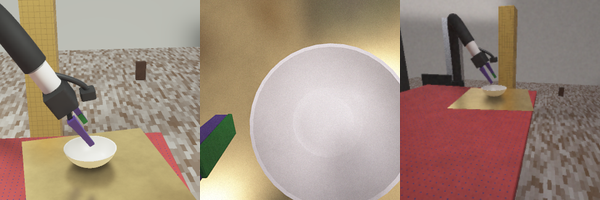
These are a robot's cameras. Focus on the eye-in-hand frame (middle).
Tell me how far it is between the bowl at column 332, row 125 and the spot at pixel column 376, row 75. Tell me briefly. Close to 64 mm.
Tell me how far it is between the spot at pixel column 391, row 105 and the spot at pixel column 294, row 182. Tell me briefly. Close to 109 mm.
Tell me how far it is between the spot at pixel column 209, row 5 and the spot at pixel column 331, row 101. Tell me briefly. Close to 198 mm.
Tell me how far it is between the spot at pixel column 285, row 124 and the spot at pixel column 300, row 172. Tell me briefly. Close to 48 mm.
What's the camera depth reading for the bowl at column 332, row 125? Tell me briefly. About 163 mm.
